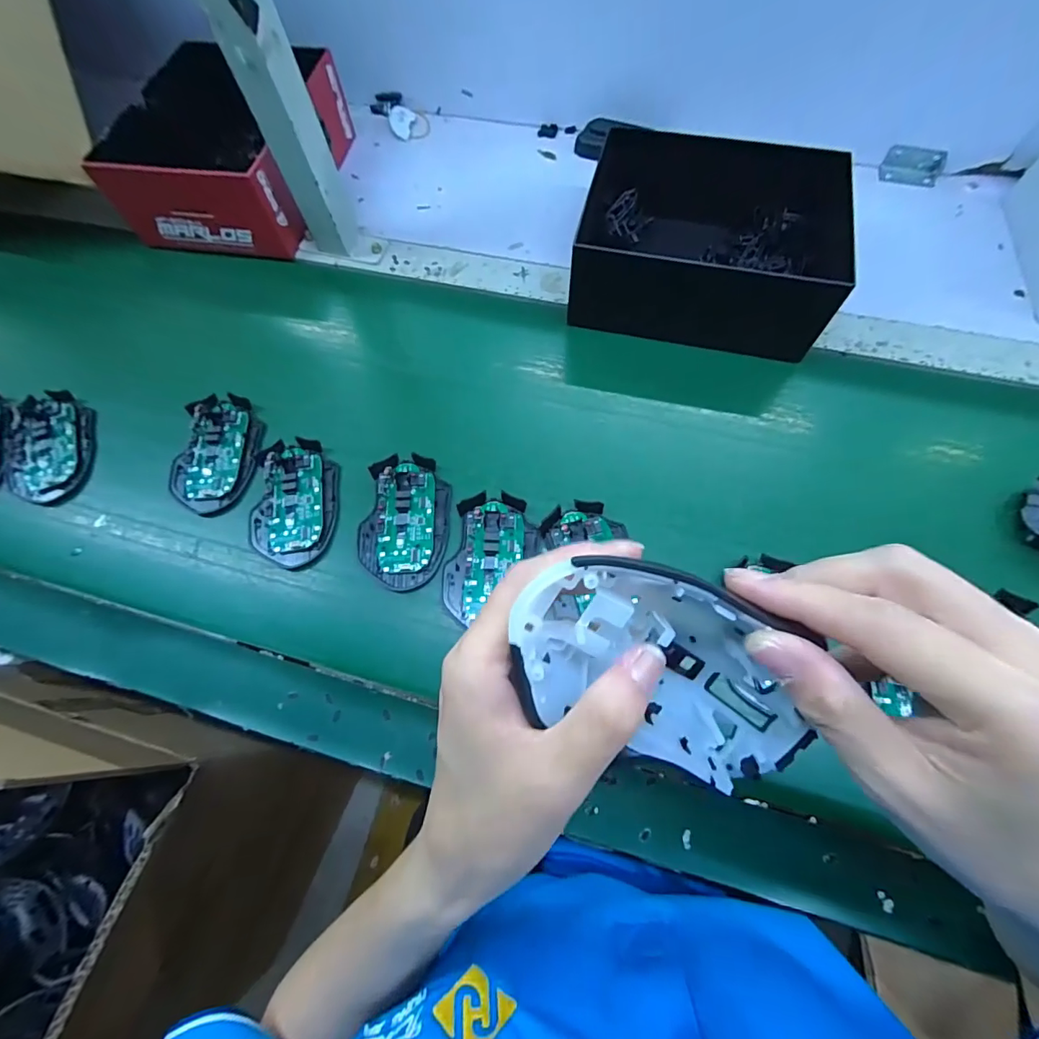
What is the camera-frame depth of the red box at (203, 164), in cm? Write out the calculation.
Edge pixels: (86, 156), (346, 156)
Real size parallel to the image plane ~ 29.5 cm
Apparent size = 346 - 86 = 260 px
Focal length ~ 470 px
Distance = focal length * real size / apparent size = 470 * 29.5 / 260 = 53.3 cm
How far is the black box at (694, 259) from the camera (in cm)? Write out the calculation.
Edge pixels: (572, 247), (855, 247)
Real size parallel to the image plane ~ 27.7 cm
Apparent size = 855 - 572 = 283 px
Distance = focal length * real size / apparent size = 470 * 27.7 / 283 = 46.0 cm
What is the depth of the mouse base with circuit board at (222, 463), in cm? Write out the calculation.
Edge pixels: (230, 393), (201, 516)
Real size parallel to the image plane ~ 11.4 cm
Apparent size = sqrt((230 - 201)**2 + (516 - 393)**2) = 126 px
Distance = focal length * real size / apparent size = 470 * 11.4 / 126 = 42.5 cm
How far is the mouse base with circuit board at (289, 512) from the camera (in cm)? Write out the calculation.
Edge pixels: (309, 439), (287, 569)
Real size parallel to the image plane ~ 11.3 cm
Apparent size = sqrt((309 - 287)**2 + (569 - 439)**2) = 132 px
Distance = focal length * real size / apparent size = 470 * 11.3 / 132 = 40.2 cm
